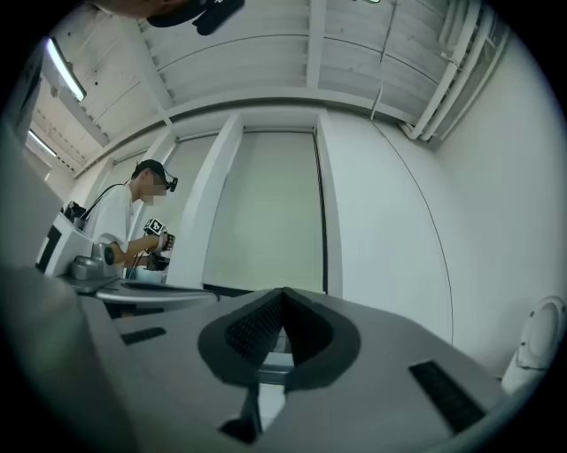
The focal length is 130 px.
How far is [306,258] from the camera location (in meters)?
0.754

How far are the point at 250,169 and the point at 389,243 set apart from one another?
3.433 ft

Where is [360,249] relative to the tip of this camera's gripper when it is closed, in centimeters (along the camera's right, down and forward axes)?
(35.9, 6.6, 46.0)

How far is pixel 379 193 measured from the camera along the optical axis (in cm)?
68.5

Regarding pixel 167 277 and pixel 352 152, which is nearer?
pixel 167 277

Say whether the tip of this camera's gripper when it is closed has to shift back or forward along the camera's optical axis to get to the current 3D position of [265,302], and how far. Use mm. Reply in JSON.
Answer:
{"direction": "back", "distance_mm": 22}

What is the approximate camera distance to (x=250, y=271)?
2.396 feet

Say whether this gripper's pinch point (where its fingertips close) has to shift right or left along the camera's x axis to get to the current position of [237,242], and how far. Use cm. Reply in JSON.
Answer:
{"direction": "left", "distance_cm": 27.5}

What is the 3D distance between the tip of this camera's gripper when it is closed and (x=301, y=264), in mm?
670

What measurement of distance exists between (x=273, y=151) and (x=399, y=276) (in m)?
1.226

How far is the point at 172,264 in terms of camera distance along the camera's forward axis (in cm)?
56.3

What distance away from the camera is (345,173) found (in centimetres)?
73.2

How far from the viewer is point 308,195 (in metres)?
0.903

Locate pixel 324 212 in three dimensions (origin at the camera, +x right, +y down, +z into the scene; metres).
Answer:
(0.266, -0.076, 0.856)

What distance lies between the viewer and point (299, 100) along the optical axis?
43.73 inches

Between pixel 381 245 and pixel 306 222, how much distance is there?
0.445m

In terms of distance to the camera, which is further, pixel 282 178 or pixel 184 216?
pixel 282 178

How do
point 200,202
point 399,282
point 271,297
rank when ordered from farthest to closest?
point 200,202
point 399,282
point 271,297

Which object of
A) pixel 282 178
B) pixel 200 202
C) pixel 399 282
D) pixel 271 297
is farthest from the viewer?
pixel 282 178

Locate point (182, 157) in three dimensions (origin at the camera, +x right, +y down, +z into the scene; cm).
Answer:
(-107.4, -71.1, 112.3)

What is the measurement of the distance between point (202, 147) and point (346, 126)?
1401 millimetres

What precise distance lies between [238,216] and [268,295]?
81.4 cm

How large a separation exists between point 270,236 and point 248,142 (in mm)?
940

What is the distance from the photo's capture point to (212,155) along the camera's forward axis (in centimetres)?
81.9

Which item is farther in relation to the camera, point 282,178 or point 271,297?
point 282,178

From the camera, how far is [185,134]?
3.877 ft

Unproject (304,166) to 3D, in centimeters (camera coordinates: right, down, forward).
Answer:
(15.8, -45.2, 99.6)
